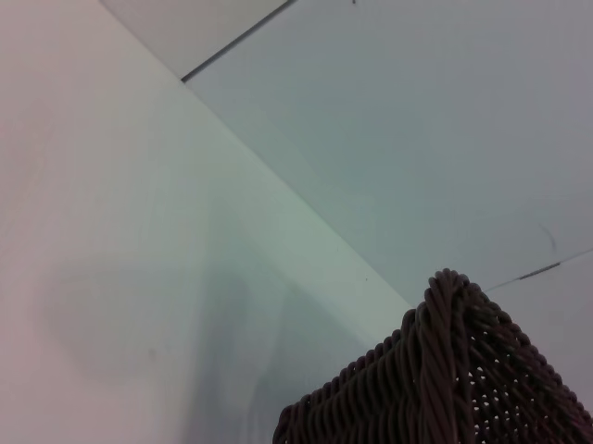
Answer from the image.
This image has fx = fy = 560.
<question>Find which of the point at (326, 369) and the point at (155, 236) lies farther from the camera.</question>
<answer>the point at (326, 369)</answer>
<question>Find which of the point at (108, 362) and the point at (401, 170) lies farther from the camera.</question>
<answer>the point at (401, 170)</answer>
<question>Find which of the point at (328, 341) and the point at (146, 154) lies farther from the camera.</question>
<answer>the point at (328, 341)</answer>
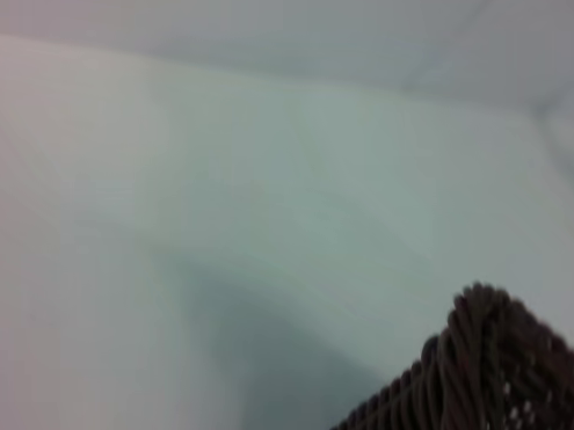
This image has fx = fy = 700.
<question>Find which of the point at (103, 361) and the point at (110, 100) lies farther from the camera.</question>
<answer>the point at (110, 100)</answer>
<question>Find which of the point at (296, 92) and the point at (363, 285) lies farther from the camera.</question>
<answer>the point at (296, 92)</answer>
